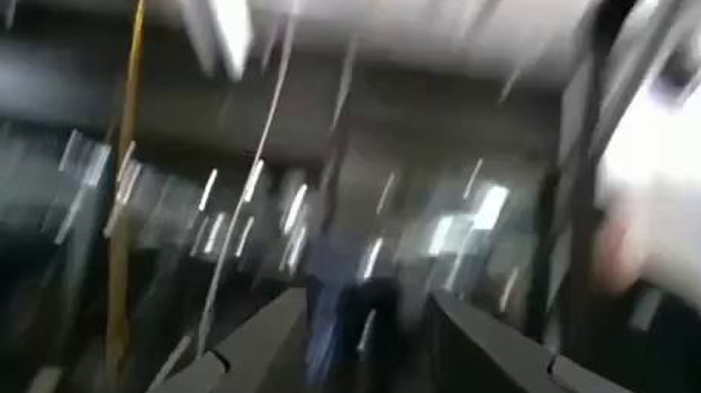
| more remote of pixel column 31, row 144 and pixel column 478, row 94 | Pixel column 478, row 94. |
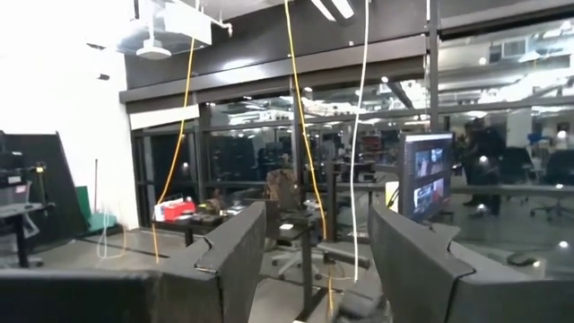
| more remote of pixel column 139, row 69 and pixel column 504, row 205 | Pixel column 139, row 69. |
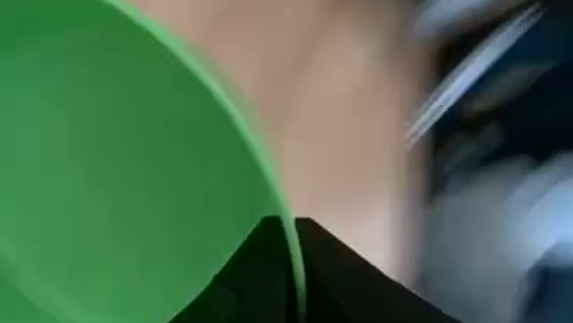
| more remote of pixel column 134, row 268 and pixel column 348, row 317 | Pixel column 134, row 268. |
